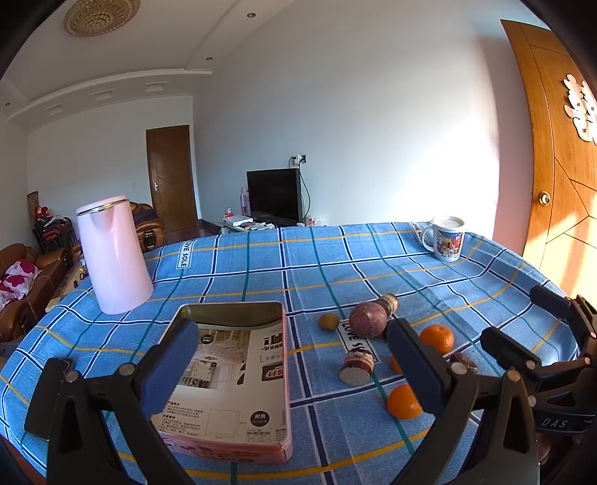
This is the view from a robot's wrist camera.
Question: Find the distance between pixel (347, 101) and pixel (158, 104). Answer in feet.
Answer: My estimate is 12.4 feet.

Question: What's the as-the-crow-flies distance from pixel (412, 253) to pixel (337, 141), in feet?
Answer: I'd say 4.1 feet.

Question: i need the depth for pixel (275, 187)
Answer in feet.
Answer: Roughly 6.2 feet.

